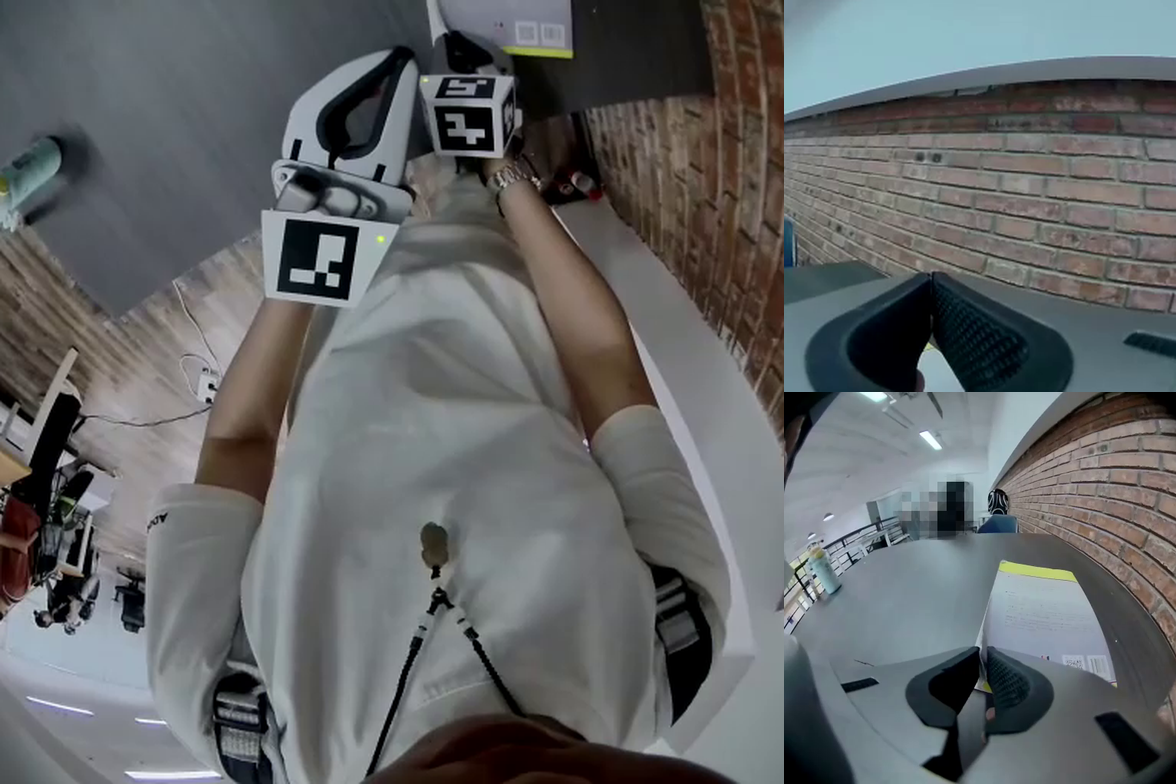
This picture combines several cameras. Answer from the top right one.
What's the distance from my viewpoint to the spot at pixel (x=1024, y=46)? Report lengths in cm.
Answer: 48.9 cm
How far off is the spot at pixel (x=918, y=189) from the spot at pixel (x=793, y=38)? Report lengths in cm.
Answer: 223.2 cm
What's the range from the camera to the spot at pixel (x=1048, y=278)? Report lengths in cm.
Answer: 55.2 cm
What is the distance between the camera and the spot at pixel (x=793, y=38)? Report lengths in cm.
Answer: 126.0 cm
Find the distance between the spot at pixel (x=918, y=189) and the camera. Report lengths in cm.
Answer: 71.4 cm
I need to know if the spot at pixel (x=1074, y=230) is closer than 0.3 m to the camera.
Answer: no
